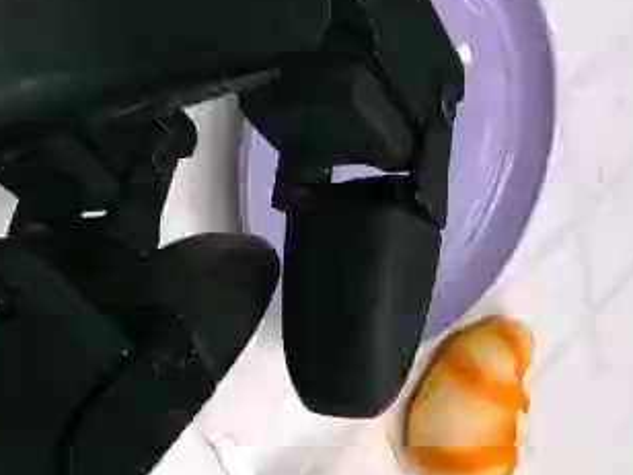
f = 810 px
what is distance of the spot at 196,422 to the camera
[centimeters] 35.2
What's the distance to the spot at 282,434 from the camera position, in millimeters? 389
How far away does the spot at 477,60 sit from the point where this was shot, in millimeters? 402
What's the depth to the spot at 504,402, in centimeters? 44.4
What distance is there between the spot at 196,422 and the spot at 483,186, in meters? 0.195
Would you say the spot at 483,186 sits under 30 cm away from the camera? No.
